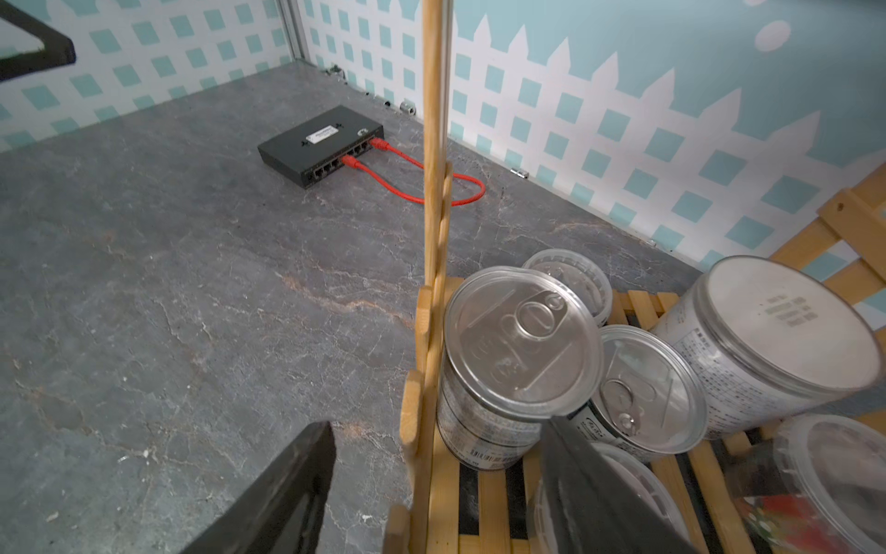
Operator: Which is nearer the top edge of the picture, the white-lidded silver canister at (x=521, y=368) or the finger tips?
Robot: the white-lidded silver canister at (x=521, y=368)
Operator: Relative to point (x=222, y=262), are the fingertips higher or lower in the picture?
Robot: lower
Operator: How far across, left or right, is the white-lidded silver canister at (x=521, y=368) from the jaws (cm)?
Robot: 3.8 cm right
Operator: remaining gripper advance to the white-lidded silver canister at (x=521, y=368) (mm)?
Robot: 46 mm
